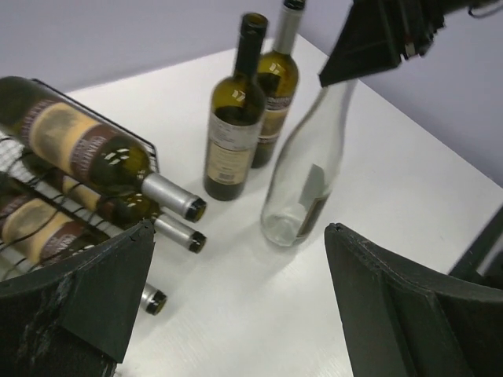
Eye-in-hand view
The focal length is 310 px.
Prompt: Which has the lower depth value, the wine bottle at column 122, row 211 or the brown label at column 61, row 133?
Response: The brown label.

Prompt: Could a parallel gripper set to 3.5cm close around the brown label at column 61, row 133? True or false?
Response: False.

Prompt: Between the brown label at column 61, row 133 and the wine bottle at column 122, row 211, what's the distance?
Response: ~12.5cm.

